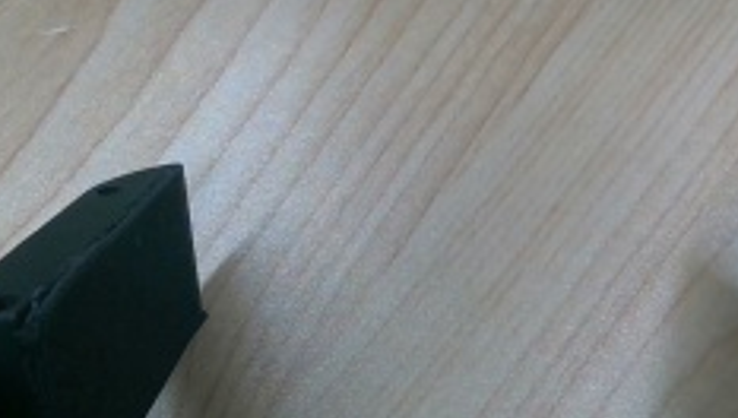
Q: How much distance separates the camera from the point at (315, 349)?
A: 99 mm
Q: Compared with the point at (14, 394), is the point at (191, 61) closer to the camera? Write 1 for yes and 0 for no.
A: 0
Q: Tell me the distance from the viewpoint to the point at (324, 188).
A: 110 mm
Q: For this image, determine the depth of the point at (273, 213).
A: 109 mm
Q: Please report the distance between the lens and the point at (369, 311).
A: 101 mm
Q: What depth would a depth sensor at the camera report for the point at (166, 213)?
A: 86 mm
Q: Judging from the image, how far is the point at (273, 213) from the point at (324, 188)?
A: 9 mm
